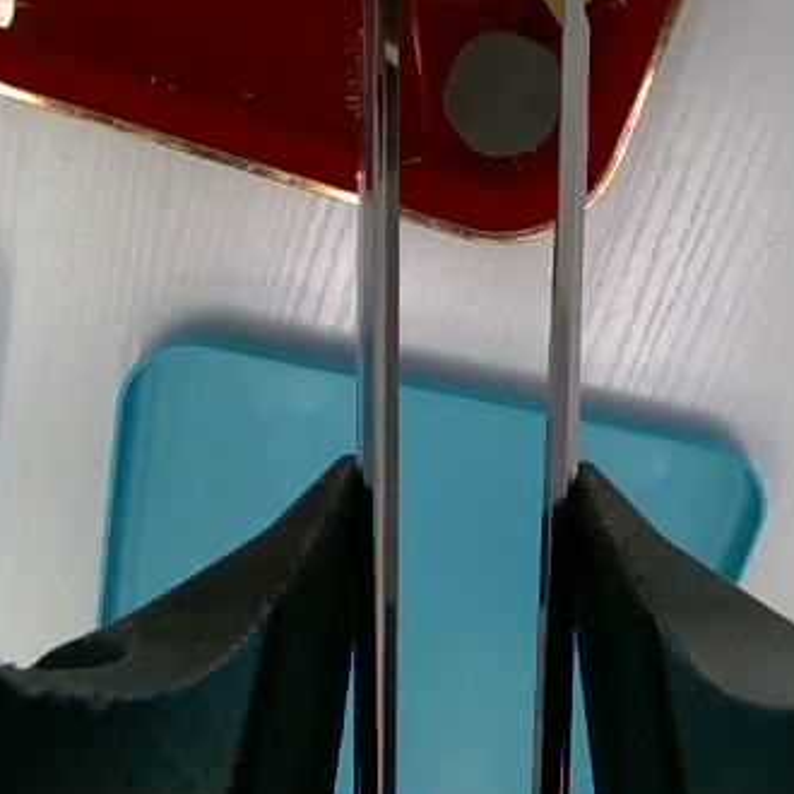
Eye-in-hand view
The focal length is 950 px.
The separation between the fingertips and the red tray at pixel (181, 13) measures 141 millimeters.
